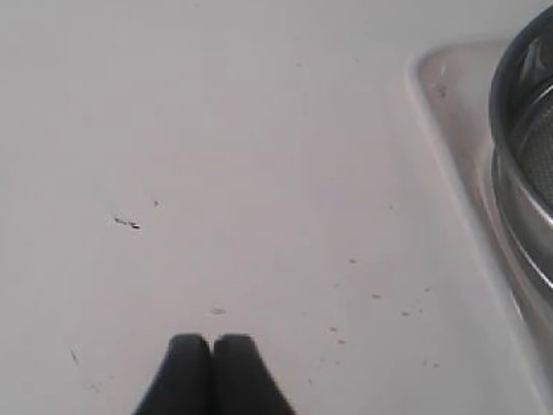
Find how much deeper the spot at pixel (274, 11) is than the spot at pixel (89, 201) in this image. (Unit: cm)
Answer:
10.7 cm
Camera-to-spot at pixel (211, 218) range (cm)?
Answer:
31.4 cm
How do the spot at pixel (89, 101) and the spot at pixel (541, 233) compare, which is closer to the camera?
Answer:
the spot at pixel (541, 233)
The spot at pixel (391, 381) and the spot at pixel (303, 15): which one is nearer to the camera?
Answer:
the spot at pixel (391, 381)
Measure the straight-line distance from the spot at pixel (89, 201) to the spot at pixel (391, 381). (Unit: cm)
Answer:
15.2 cm
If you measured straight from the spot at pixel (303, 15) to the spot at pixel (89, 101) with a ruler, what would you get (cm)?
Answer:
13.4 cm
